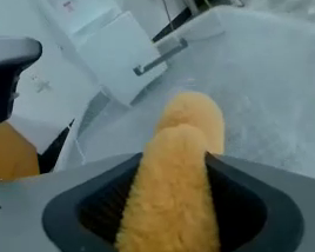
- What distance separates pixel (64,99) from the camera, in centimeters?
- about 95.7 cm
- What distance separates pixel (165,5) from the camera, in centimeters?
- about 118.6 cm
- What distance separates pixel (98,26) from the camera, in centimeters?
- about 68.6 cm
